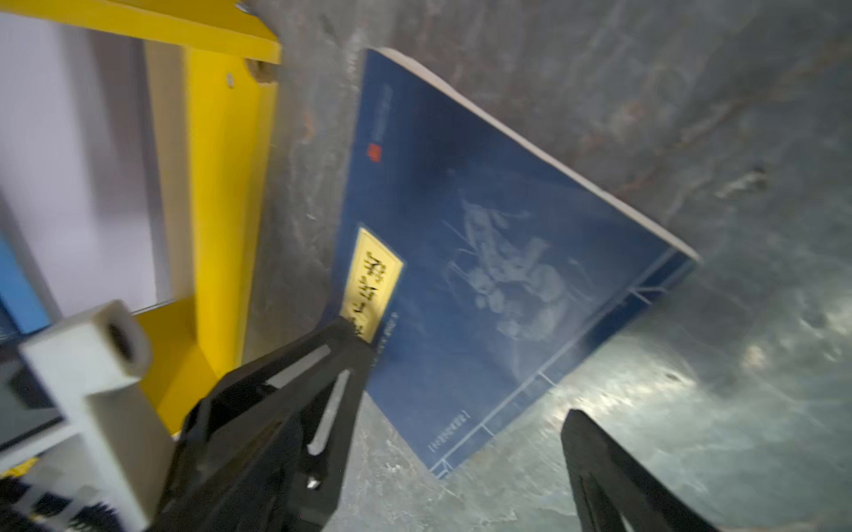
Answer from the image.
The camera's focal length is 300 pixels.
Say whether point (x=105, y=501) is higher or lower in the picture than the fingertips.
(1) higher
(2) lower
(2)
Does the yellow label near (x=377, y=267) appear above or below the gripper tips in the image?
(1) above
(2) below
(1)
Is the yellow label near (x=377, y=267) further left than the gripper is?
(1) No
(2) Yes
(2)
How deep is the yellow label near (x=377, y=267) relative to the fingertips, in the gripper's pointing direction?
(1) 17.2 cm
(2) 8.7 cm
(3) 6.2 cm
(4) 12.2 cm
(2)
